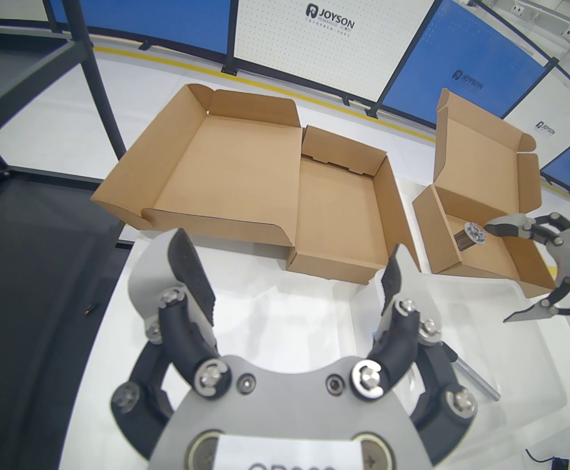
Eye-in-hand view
Guess how far the surface at (467,184) is from the lens.
A: 53.8 inches B: 27.4 inches C: 19.5 inches D: 38.4 inches
C
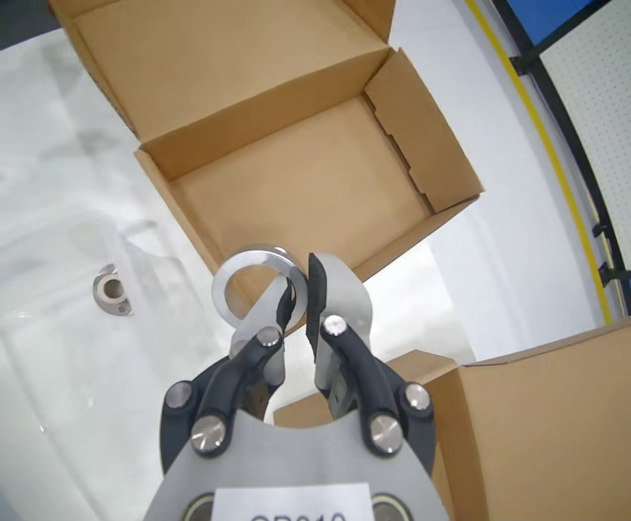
Guess how far the table at (59,197) is from the lens.
A: 9.5 inches B: 5.1 inches
A
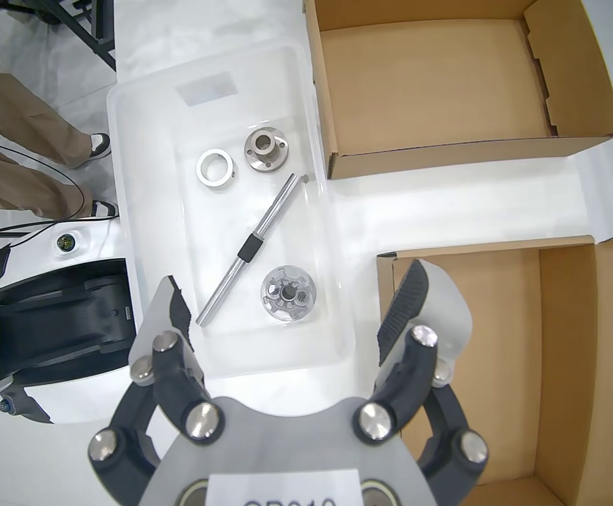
Guess how far the boxes at (455,154) is from the lens.
A: 22.0 inches B: 14.5 inches C: 9.5 inches
C
